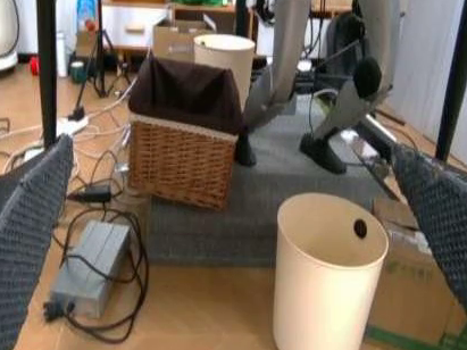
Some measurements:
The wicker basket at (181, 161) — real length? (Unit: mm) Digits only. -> 290
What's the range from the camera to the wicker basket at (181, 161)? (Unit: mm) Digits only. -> 1054
